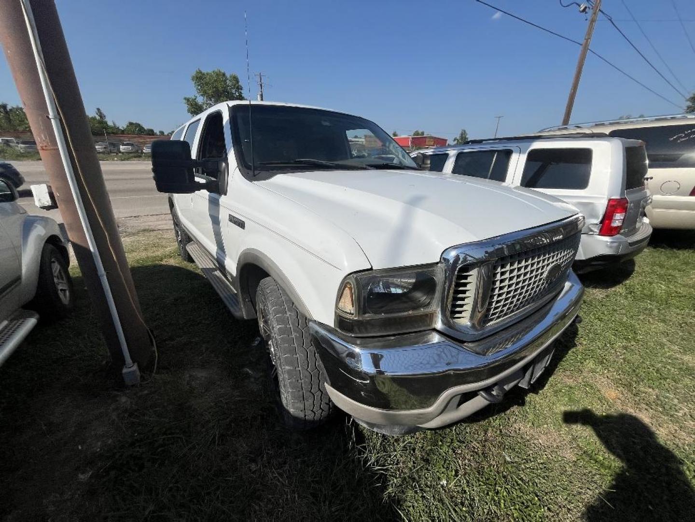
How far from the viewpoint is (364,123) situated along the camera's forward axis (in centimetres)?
336

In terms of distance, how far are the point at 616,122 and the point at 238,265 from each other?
740 cm

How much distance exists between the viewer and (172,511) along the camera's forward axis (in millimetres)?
1602

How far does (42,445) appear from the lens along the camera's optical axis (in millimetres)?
1937

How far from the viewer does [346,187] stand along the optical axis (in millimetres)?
1907

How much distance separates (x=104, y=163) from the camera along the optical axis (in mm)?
27703

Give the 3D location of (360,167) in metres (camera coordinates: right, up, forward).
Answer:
(0.11, 0.77, 2.71)

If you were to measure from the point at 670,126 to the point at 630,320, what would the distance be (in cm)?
386

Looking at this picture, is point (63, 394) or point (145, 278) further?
point (145, 278)

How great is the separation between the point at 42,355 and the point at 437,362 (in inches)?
127

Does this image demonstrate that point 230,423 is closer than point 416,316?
No

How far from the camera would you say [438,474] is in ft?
5.92

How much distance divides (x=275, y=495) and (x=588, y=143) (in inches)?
176

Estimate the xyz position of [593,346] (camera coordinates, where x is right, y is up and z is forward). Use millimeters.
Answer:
(2218, -771, 2967)

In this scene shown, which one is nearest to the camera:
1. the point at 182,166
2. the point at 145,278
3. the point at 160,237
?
the point at 182,166

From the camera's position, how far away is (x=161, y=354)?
274 cm

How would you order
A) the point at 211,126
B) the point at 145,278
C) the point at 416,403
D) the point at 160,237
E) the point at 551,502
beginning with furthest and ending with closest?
the point at 160,237 → the point at 145,278 → the point at 211,126 → the point at 551,502 → the point at 416,403

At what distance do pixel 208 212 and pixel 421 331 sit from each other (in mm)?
2313

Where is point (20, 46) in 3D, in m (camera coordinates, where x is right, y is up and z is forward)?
(-1.72, 1.13, 1.74)

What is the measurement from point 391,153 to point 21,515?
134 inches

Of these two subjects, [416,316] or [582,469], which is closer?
[416,316]

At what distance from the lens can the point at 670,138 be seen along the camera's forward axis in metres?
5.10

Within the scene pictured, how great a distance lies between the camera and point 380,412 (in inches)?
56.5
